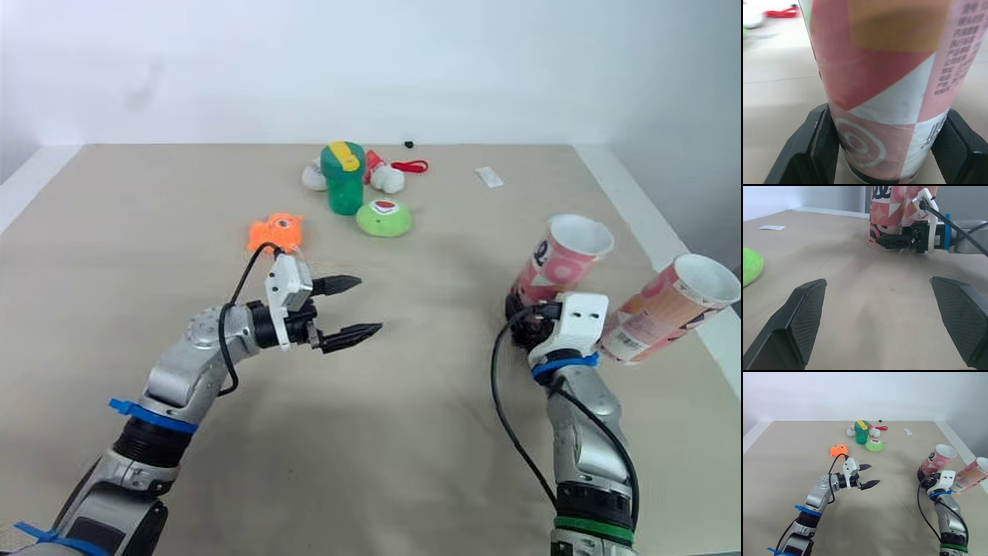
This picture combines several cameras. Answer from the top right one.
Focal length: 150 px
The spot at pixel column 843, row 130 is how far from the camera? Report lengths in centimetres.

6.3cm.

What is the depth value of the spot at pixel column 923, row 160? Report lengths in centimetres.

7.2cm.

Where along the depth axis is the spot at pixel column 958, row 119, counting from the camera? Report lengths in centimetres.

6.9cm.

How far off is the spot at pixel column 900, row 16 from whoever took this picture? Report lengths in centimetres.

4.0cm.

